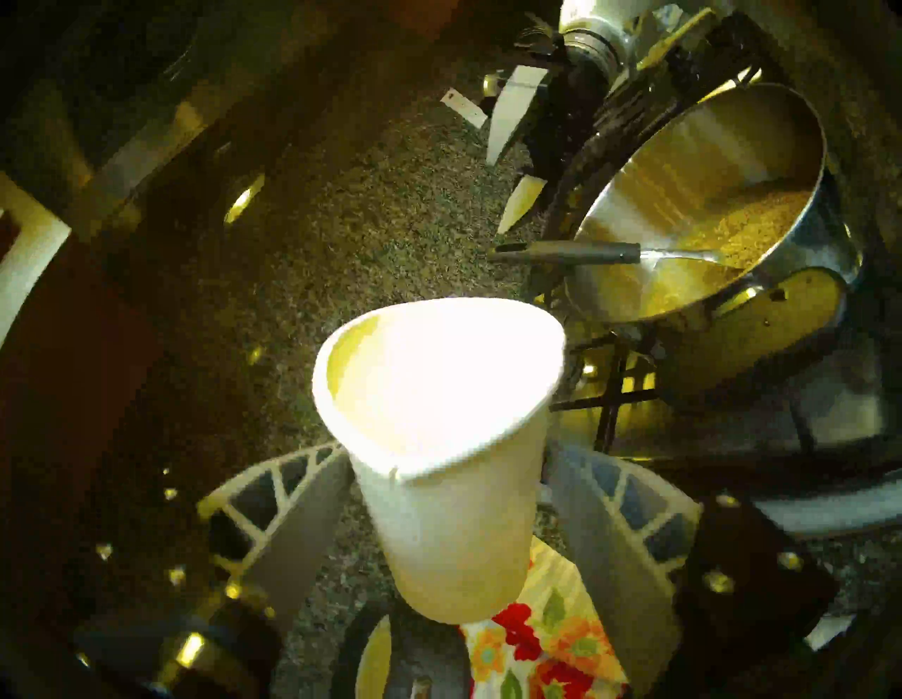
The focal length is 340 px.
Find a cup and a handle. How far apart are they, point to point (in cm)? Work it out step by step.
Cup: at (483, 367), depth ≈ 12.1 cm
Handle: at (546, 251), depth ≈ 27.5 cm
Offset in the image plane ≈ 11.0 cm
Depth offset = 27.5 - 12.1 = 15.4 cm
Distance = √(offset in the image plane² + depth offset²) = √(11.0² + 15.4²) = 18.9 cm
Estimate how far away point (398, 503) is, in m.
0.080
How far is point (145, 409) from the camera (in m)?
0.379
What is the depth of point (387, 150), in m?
0.628
